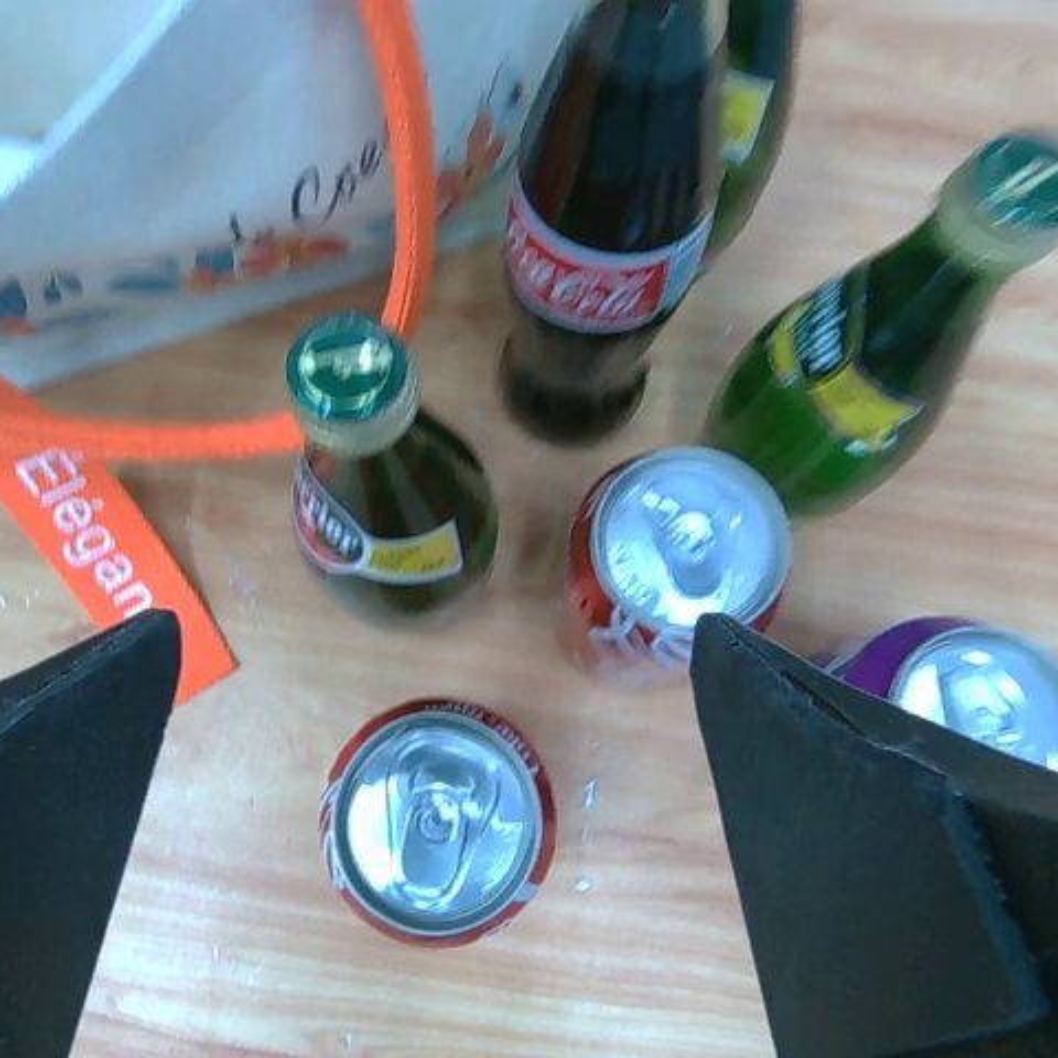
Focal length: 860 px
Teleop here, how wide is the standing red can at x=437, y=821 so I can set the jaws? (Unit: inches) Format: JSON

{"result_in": 2.3}

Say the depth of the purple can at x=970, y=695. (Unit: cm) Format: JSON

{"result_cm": 22.6}

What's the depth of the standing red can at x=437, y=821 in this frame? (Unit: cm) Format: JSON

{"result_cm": 21.6}

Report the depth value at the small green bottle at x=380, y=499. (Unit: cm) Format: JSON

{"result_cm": 21.9}

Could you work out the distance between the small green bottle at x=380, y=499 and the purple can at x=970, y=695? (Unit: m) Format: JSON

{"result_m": 0.164}

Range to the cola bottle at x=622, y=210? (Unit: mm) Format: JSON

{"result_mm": 216}

